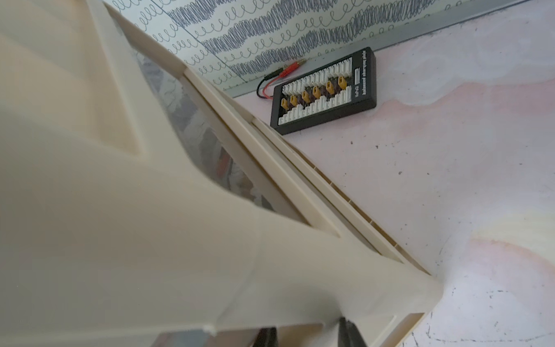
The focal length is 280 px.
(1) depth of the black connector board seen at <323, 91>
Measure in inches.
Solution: 13.3 in
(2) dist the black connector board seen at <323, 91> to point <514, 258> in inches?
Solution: 9.7 in
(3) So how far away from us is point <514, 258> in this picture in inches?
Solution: 7.2 in
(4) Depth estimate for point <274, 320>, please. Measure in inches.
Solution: 3.1 in
